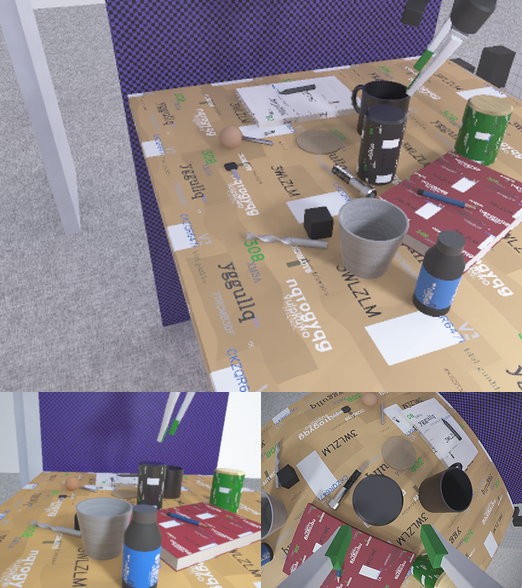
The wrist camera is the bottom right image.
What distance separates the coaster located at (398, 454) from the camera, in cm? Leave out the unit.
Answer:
31.3
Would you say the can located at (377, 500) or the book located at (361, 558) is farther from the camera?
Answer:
book
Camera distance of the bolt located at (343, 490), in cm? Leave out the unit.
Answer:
25.2
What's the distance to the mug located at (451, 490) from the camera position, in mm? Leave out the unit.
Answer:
320
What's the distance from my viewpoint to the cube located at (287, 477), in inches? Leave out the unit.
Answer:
8.3
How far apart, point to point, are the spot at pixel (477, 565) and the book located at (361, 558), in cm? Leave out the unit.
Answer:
37.7
